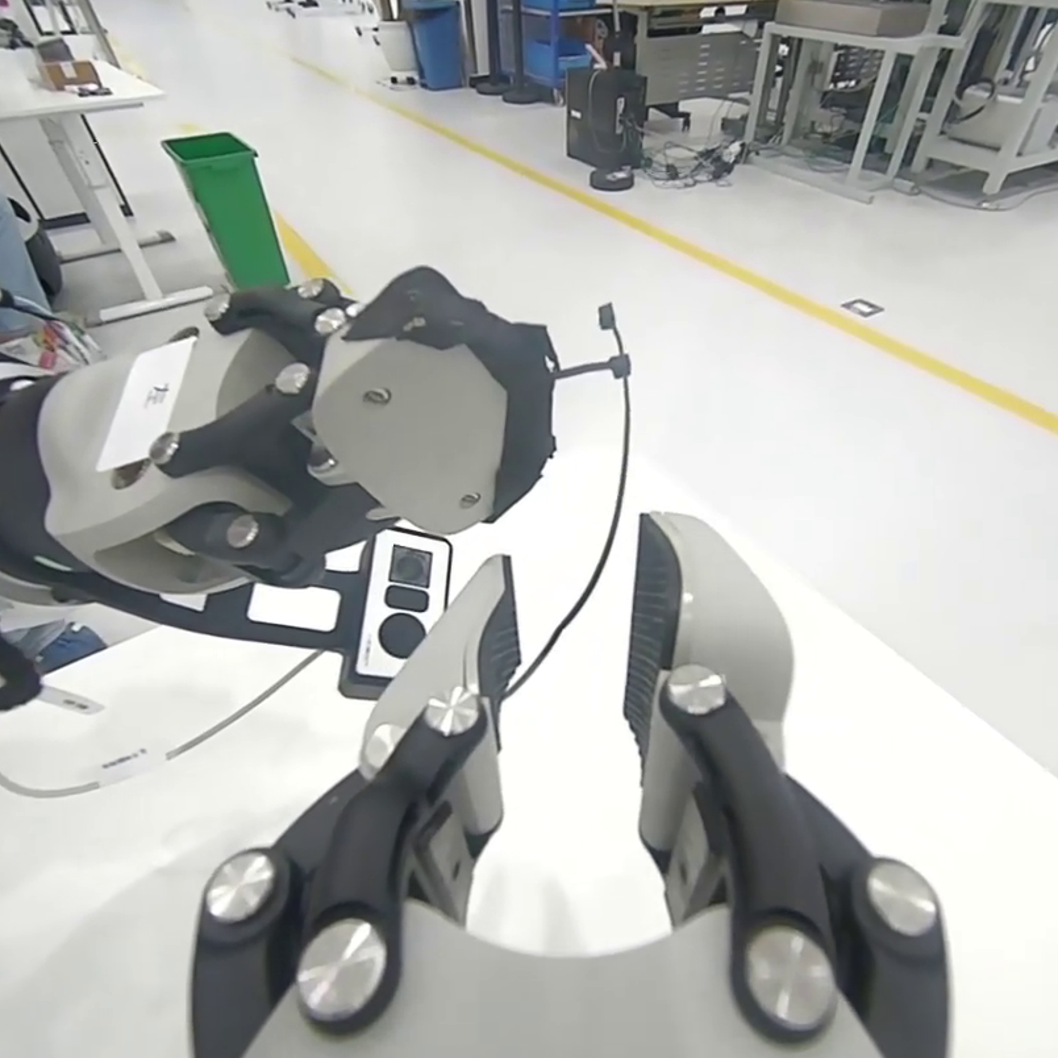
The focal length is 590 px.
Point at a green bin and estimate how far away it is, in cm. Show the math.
Pixel: (219, 169)
Endpoints: (202, 223), (264, 192)
Size in the image = √((264 - 202)² + (223 - 192)²) = 69 px
True size ≈ 24.3 cm
Depth = focal length · true size / size in the image = 590 · 24.3 / 69 = 207.8 cm
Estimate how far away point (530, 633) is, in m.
0.449
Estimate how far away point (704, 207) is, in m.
3.027
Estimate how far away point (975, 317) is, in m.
2.213
